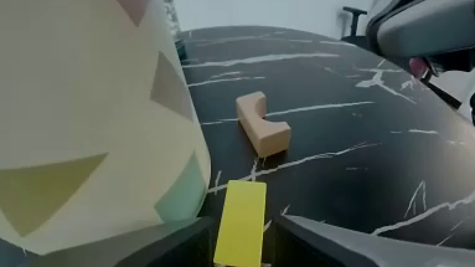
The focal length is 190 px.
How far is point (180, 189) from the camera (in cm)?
10.6
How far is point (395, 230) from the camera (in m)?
0.112
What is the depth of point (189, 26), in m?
0.587
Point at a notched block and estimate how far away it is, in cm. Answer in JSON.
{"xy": [263, 124], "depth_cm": 16.3}
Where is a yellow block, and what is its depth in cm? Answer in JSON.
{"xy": [239, 222], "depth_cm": 10.2}
